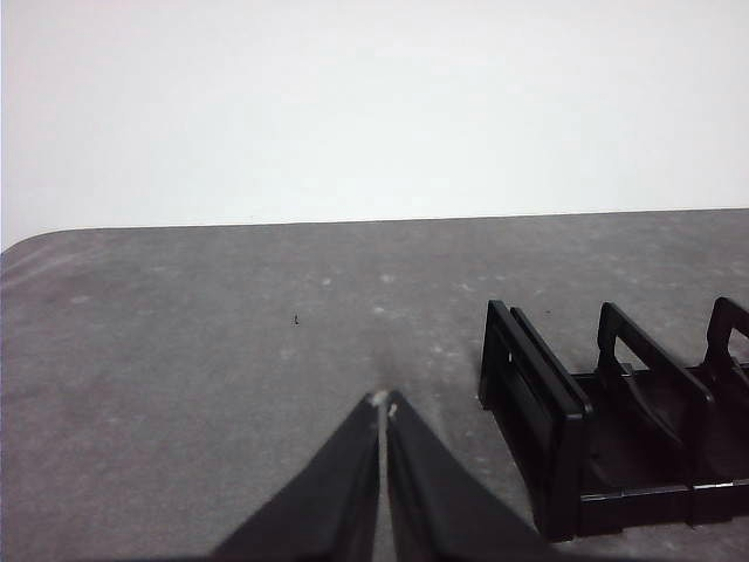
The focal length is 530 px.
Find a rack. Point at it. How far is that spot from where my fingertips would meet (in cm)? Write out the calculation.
Where the fingertips would meet: at (387, 409), depth: about 12.3 cm
Rack: at (550, 434), depth: about 25.6 cm
Ahead = object depth - fingertip depth = 25.6 - 12.3 = 13.3 cm
Right of the fingertips: about 7.9 cm
Down from the fingertips: about 4.4 cm
Total distance = sqrt(ahead^2 + right^2 + down^2) = sqrt(13.3^2 + 7.9^2 + 4.4^2) = 16.1 cm
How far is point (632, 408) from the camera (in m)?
0.34
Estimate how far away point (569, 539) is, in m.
0.27
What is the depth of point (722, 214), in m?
0.78
